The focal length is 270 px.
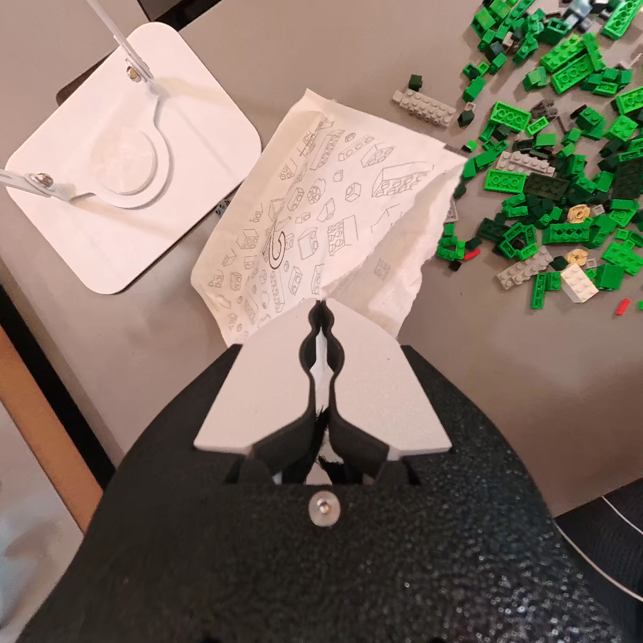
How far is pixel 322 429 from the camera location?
169mm

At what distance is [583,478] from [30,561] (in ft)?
1.697

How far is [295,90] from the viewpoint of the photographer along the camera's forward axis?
0.820ft

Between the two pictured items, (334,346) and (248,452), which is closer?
(248,452)

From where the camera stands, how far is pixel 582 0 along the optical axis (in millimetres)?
224

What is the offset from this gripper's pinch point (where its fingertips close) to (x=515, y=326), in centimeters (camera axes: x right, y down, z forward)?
(18.1, 1.4, 10.9)

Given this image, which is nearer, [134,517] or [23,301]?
[134,517]

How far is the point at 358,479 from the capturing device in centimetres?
26.9

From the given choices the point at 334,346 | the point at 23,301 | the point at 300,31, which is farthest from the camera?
the point at 23,301

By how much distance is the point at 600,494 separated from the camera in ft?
0.846

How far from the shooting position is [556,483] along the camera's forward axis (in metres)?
0.260

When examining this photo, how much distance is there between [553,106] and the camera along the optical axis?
237mm

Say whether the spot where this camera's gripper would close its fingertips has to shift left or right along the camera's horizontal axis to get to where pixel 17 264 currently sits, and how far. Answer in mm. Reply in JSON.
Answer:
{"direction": "left", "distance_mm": 311}

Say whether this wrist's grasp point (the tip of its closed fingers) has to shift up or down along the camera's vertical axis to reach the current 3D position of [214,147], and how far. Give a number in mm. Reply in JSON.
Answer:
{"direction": "up", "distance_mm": 155}

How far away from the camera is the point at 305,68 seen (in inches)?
9.76

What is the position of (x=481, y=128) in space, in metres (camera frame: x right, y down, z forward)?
(0.144, -0.174, 0.243)

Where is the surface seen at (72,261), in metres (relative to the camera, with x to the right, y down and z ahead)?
(-0.249, -0.060, 0.270)

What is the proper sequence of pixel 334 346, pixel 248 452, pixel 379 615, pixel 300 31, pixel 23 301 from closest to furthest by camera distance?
1. pixel 379 615
2. pixel 248 452
3. pixel 334 346
4. pixel 300 31
5. pixel 23 301

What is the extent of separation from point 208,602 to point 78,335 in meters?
0.335

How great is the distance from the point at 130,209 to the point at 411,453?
320 mm

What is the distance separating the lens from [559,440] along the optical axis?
10.13 inches

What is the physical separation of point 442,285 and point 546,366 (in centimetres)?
12.4

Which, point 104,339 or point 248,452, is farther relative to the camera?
point 104,339

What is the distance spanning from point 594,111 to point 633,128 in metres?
0.038

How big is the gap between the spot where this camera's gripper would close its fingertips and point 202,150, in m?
0.220

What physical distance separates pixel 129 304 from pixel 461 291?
326 millimetres

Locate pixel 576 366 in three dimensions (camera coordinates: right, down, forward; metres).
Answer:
(0.238, 0.042, 0.252)
